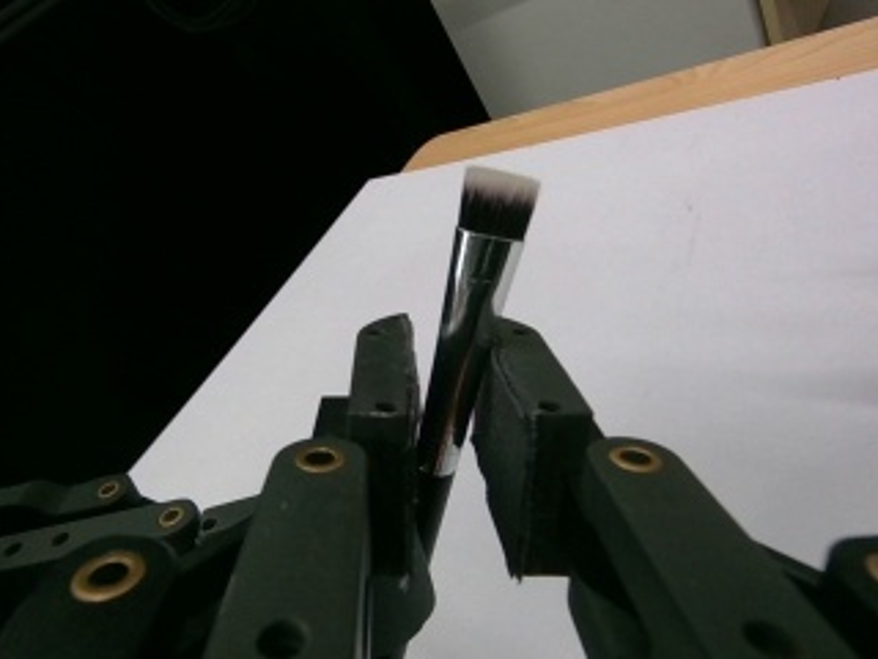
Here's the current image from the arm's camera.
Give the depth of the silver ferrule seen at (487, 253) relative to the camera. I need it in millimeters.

Approx. 85 mm

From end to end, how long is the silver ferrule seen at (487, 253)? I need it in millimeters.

Approx. 38 mm

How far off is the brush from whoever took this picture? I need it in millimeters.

Approx. 81 mm

